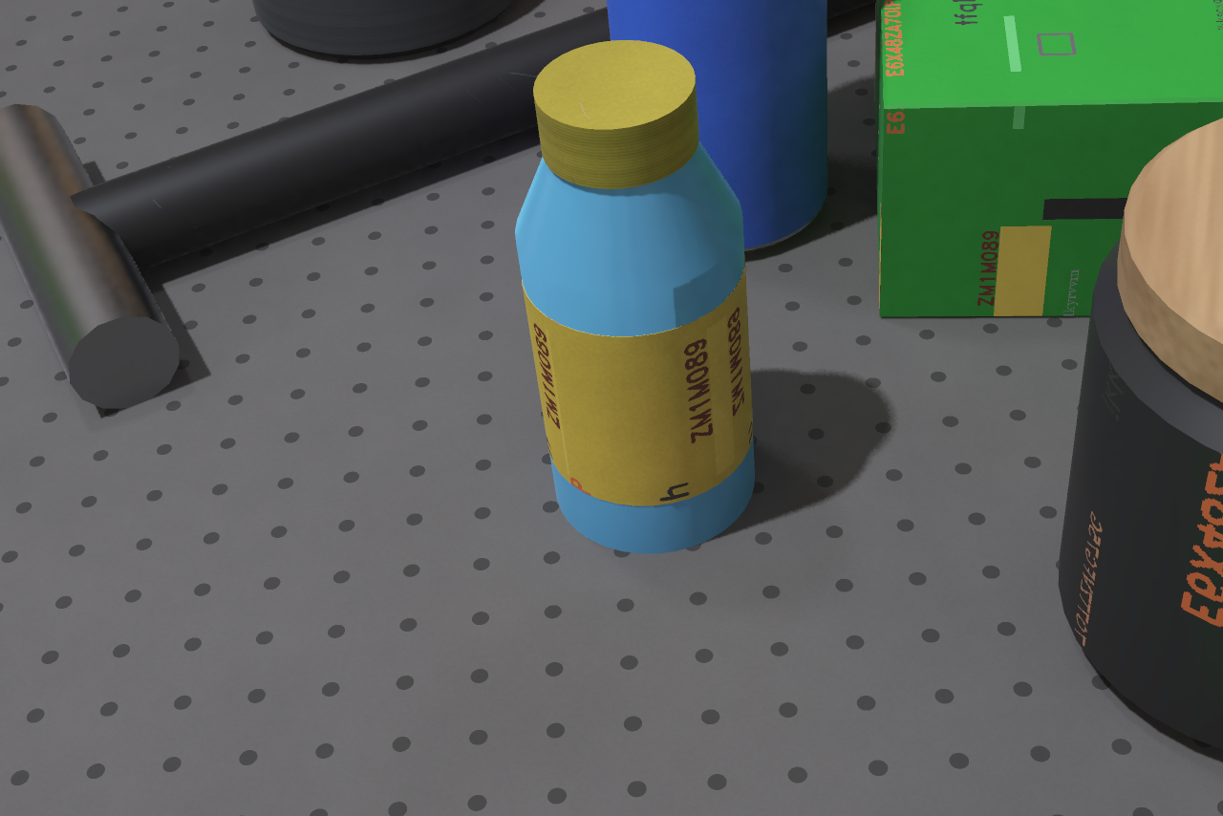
Quick check: how far is the spot at column 1210, row 73 from the bottle near column 636, row 303? Answer in mm.
The distance is about 147 mm.
What depth does the camera see the spot at column 1133, row 10 at? Answer in mm.
Depth: 401 mm.
Where along the depth axis is the bottle near column 636, row 303, counting from the camera? Answer in mm.
Its depth is about 326 mm.
I need the actual distance from the spot at column 566, row 155 to the spot at column 200, row 739, not the on-screen one. Answer in mm.
roughly 138 mm
What distance is the spot at column 1143, row 648 from the camera at? Answer in mm.
Estimated at 316 mm.
What depth does the camera see the spot at column 969, row 123 at? Answer in mm.
Its depth is about 383 mm.
How far from the camera would you say the spot at column 637, row 257 is? Answer in mm.
323 mm.
